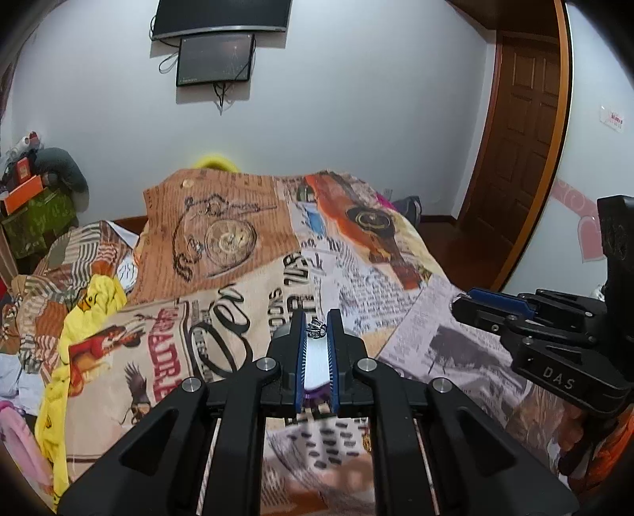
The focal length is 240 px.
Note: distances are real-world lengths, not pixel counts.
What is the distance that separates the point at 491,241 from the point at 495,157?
71.3 centimetres

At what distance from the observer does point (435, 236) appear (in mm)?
1889

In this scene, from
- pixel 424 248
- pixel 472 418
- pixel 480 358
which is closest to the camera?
pixel 472 418

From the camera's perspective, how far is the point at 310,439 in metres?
0.176

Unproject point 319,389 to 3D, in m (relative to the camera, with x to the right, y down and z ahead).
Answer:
(0.002, 0.124, 0.201)

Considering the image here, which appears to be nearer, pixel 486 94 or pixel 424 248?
pixel 424 248

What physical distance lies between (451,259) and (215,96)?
1.901 meters

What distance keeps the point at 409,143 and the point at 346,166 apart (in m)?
0.534

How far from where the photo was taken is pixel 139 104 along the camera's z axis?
34.00 inches

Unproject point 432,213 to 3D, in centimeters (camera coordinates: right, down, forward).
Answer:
(107.2, -38.8, 205.5)

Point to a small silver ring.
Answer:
[317,329]

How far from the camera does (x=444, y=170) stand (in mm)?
1790

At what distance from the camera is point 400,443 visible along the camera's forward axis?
0.045m

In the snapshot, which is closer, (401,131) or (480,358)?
(480,358)

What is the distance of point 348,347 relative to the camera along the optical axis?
94 mm

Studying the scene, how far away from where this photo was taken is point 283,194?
30.47 inches

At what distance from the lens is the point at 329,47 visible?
3.339ft

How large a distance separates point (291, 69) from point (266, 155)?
0.543 m
